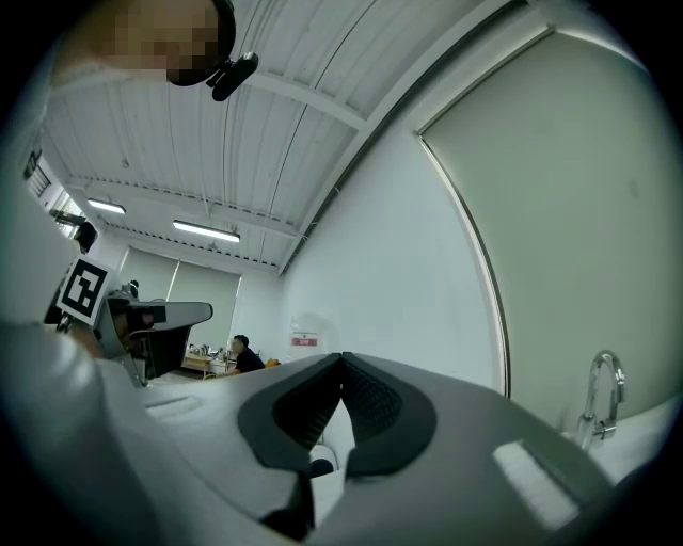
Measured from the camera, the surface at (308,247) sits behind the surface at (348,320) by 1.41 m.
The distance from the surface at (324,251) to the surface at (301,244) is 1.44 m.
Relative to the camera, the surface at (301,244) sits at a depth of 3.03 m.
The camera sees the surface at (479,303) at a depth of 0.40 m.
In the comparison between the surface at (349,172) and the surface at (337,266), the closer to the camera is the surface at (337,266).
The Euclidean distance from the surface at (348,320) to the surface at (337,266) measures 0.51 m.
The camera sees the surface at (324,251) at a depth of 1.75 m.
